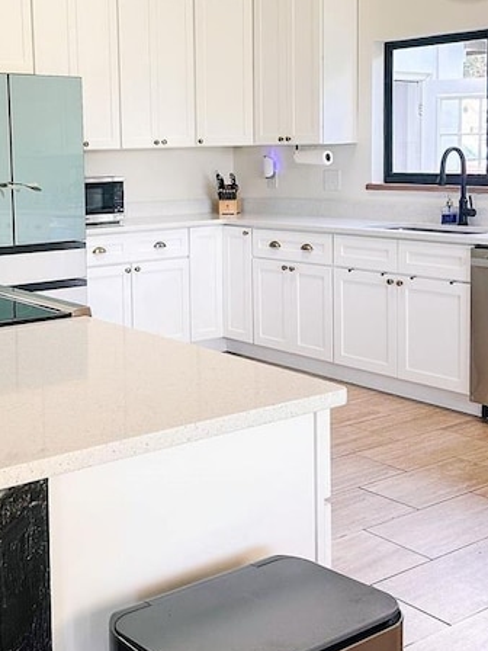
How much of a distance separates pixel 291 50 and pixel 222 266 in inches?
55.8

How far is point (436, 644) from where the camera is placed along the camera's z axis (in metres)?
2.63

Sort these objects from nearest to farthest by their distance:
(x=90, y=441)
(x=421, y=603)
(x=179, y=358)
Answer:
(x=90, y=441), (x=179, y=358), (x=421, y=603)

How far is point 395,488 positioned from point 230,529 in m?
2.20

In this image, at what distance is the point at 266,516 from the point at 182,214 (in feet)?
15.6

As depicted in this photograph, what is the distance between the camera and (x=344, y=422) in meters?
4.60

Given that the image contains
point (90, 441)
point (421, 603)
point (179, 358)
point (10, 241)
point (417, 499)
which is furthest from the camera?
point (10, 241)

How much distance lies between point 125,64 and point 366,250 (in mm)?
1875

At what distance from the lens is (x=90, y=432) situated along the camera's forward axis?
4.54 feet

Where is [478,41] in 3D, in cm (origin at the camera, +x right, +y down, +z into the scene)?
(128, -155, 503)

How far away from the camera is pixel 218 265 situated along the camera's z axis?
231 inches

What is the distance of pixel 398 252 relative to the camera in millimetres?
4812

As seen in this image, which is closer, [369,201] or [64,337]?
[64,337]

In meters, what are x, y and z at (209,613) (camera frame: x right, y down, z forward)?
(-0.05, 0.42, 1.42)

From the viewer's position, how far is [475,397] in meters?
4.60

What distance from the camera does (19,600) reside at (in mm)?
1314

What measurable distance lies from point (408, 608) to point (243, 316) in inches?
126

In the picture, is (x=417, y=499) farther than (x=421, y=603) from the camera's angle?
Yes

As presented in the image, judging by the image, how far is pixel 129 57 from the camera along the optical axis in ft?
18.0

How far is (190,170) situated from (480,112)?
2.06 m

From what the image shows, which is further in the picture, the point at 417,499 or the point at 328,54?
the point at 328,54

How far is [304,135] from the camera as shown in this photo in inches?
219

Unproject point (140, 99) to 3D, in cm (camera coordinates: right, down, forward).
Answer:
(-64, -140, 559)
